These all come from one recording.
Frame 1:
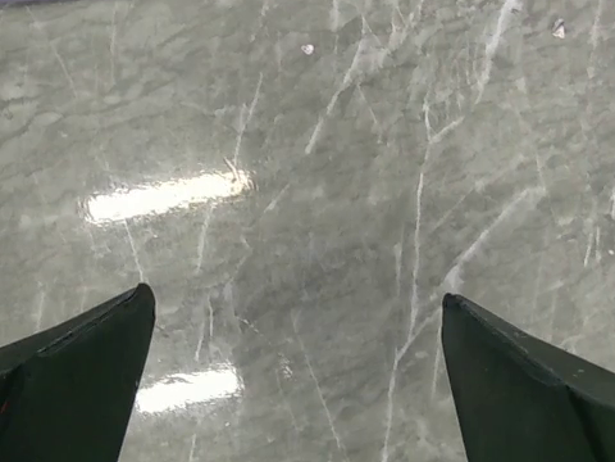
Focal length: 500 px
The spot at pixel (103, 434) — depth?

Around 0.115m.

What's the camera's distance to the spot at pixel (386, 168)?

Estimated at 0.333m.

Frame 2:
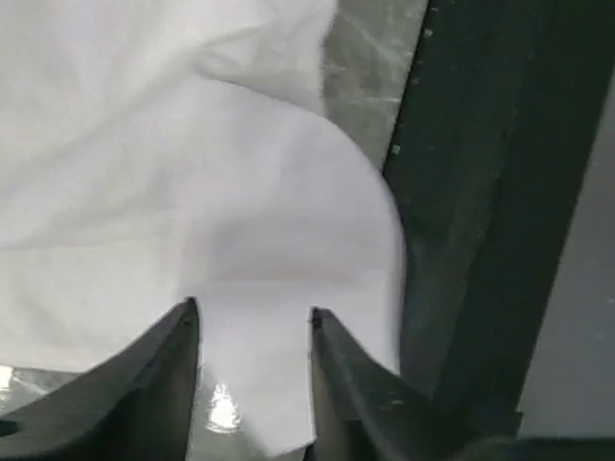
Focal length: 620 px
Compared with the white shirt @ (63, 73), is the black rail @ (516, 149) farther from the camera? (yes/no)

Yes.

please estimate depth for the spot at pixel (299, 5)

I'd say 0.317m.

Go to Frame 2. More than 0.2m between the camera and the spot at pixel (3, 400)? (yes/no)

Yes.

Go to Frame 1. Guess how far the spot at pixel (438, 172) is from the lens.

Approximately 0.337m.

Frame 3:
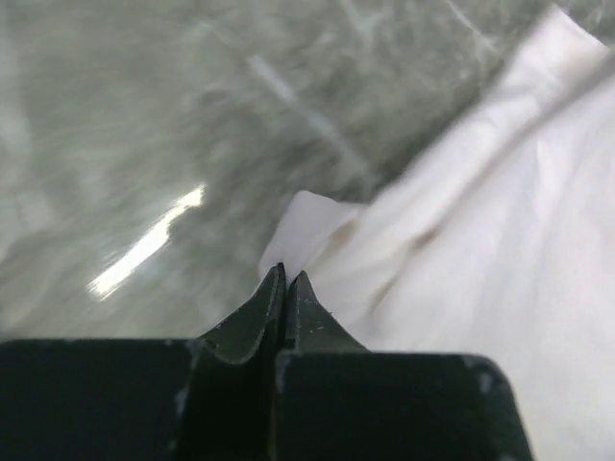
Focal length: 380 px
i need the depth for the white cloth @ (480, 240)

Its depth is about 0.244m.

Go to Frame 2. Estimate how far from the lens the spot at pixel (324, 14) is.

It's about 0.321m away.

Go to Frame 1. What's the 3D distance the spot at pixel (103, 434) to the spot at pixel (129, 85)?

It comes to 0.248m.

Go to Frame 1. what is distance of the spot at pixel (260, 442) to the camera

Maybe 0.327m.

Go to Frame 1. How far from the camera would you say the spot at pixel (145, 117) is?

Roughly 0.314m from the viewpoint.

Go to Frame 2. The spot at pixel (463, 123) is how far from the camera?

Close to 0.345m.

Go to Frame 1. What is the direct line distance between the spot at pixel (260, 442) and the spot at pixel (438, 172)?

About 0.214m.

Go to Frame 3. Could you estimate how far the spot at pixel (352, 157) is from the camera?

Depth: 0.226m.

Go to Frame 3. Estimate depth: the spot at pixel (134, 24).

Its depth is about 0.192m.

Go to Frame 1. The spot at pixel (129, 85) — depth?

That's 0.312m.

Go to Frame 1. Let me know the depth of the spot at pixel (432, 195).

Around 0.337m.

